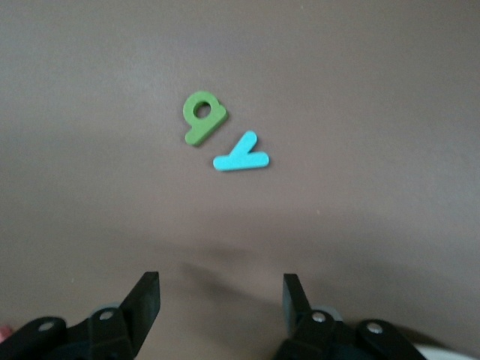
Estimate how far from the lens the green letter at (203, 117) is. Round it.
8 in
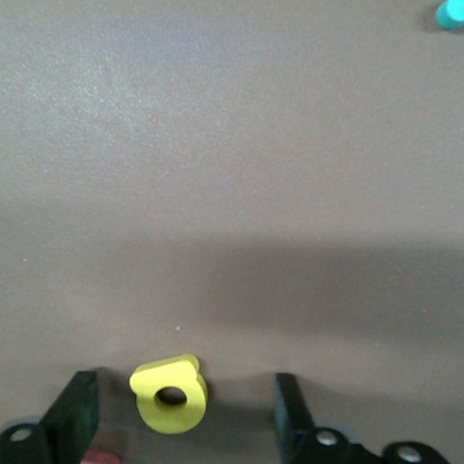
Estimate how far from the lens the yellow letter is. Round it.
6 in
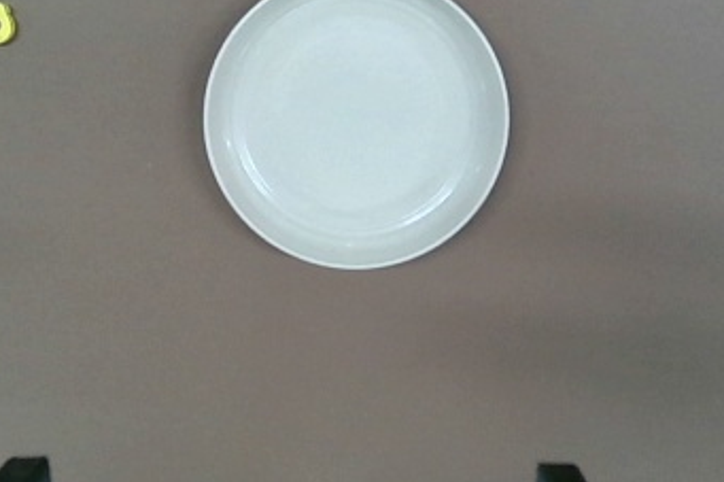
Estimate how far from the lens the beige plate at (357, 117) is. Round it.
22 in
